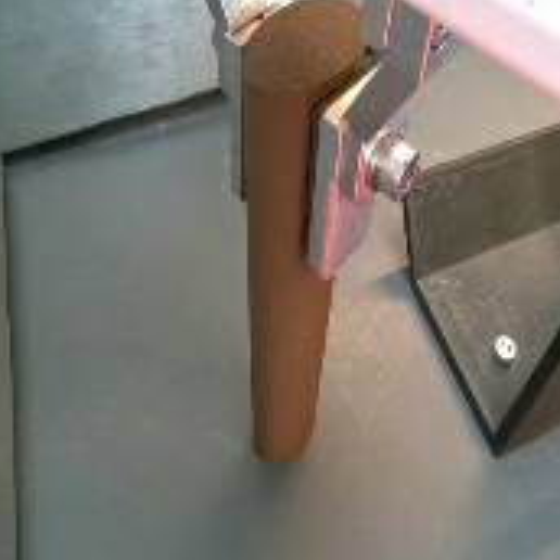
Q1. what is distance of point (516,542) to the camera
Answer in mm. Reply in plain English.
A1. I'd estimate 215 mm.

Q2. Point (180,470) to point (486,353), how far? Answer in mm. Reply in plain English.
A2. It's about 153 mm.

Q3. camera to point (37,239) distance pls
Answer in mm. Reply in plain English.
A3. It's about 289 mm away.

